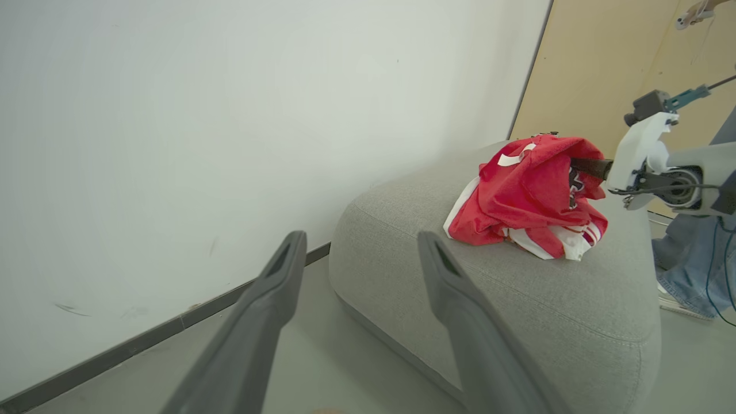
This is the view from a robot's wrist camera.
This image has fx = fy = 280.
Which is farther from the spot the photo was taken from, the clothing at <522, 195> or the spot at <338, 36>?

The spot at <338, 36>

i need the depth for the seat at <518, 299>
I need it in mm.

Roughly 404 mm

Order the spot at <422, 202> and the spot at <594, 161> by distance to the camera: which is closest?

The spot at <594, 161>

Determine whether the spot at <187, 296> or the spot at <439, 306> is closer to the camera.

The spot at <439, 306>

Could you estimate how far the spot at <673, 65> is from the camera (mm)?

Roughly 1454 mm

Estimate the distance between the camera and the spot at <206, 20>. I need it in mm.

Roughly 471 mm

